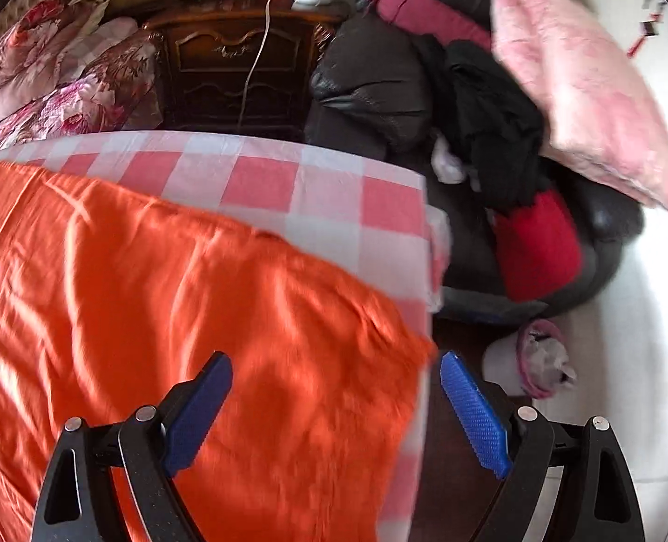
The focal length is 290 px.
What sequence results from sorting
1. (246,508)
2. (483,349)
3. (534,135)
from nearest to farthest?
1. (246,508)
2. (534,135)
3. (483,349)

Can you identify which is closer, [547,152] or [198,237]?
[198,237]

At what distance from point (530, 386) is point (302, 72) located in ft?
3.605

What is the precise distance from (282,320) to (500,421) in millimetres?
133

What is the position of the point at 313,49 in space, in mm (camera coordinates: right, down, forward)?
(-59, -617, 623)

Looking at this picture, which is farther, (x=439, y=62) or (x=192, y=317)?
(x=439, y=62)

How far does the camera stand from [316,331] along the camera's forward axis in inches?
6.70

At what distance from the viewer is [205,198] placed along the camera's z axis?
0.690 feet

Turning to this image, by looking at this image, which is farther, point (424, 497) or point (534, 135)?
point (424, 497)

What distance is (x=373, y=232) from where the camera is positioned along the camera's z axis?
0.735 feet

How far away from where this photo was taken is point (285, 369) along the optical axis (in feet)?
0.523

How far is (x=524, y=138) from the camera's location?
37.4 centimetres

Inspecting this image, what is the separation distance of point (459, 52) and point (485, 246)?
1.224ft

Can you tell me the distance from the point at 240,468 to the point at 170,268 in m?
0.136

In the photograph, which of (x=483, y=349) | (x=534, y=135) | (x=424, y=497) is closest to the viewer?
(x=534, y=135)

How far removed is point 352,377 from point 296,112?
2.898 feet

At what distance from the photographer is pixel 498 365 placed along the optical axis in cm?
73.9

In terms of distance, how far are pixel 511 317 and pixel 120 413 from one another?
2.936ft

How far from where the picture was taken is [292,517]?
0.411ft

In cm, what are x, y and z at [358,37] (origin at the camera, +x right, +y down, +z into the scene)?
(4.5, -45.5, 42.1)

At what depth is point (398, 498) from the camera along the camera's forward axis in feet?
0.481

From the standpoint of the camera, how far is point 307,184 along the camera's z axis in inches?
9.13

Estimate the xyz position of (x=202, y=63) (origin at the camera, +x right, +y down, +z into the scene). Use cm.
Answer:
(-39.0, -61.6, 61.7)
